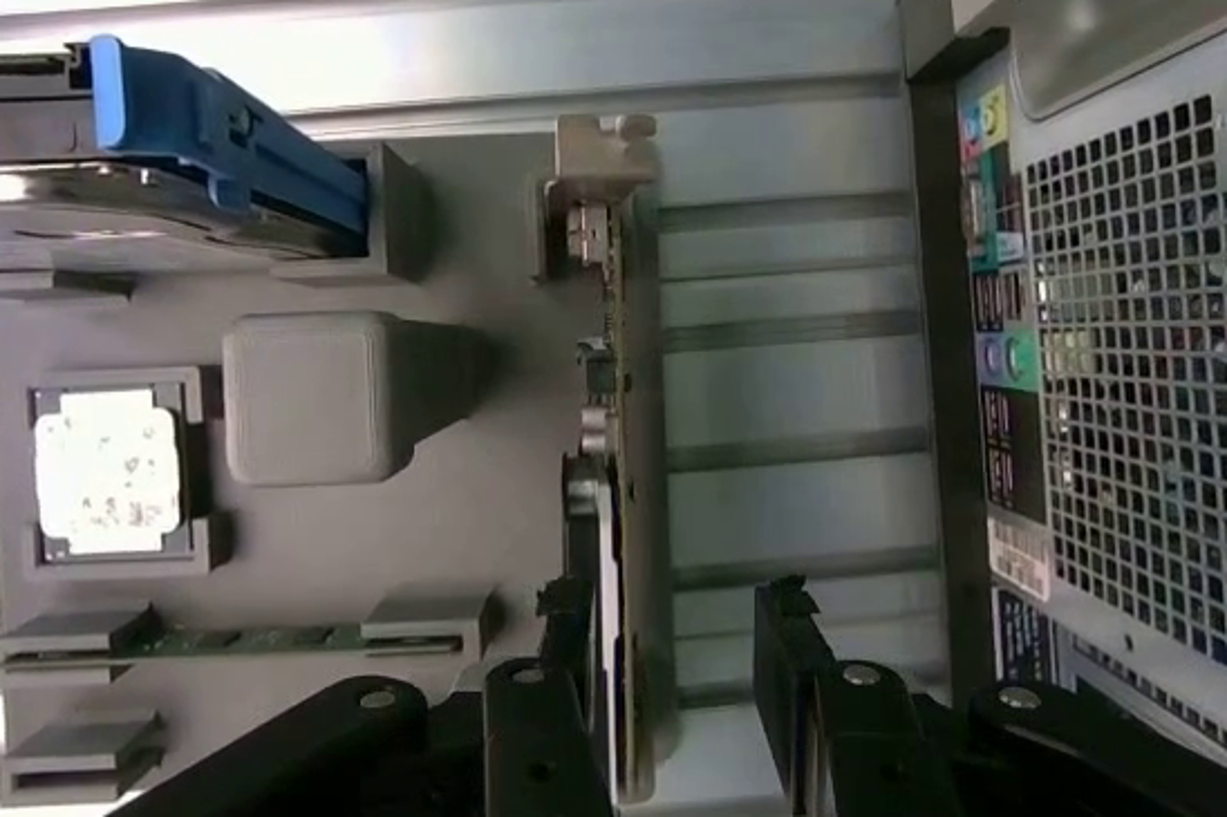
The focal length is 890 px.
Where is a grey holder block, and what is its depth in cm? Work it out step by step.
Pixel: (83, 759)
Edges: (77, 720), (83, 803)
Size in pixels = √((83 − 77)² + (803 − 720)²) = 83 px
Actual size ≈ 2.6 cm
Depth = focal length × actual size / size in pixels = 890 × 2.6 / 83 = 27.9 cm
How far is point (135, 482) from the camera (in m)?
0.27
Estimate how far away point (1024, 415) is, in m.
0.25
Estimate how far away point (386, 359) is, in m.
0.15
